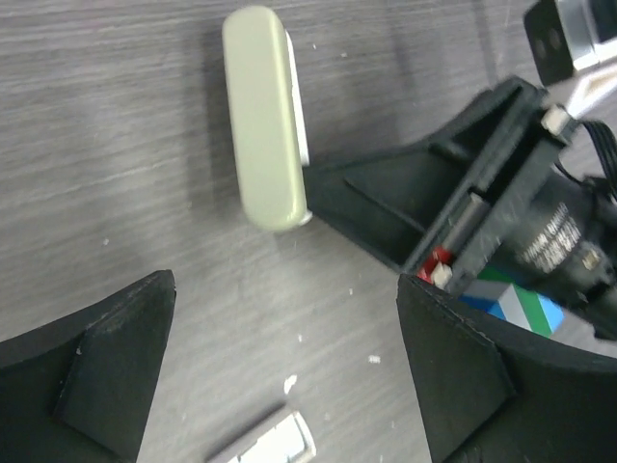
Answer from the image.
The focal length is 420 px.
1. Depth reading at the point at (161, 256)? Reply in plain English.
The depth of the point at (161, 256) is 8.2 in.
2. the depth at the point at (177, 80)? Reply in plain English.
The z-distance from the camera to the point at (177, 80) is 8.3 in.
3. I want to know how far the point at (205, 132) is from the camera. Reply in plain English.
In camera coordinates, the point at (205, 132) has a depth of 8.6 in.
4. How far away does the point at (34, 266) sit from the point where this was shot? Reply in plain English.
The point at (34, 266) is at a depth of 7.0 in.
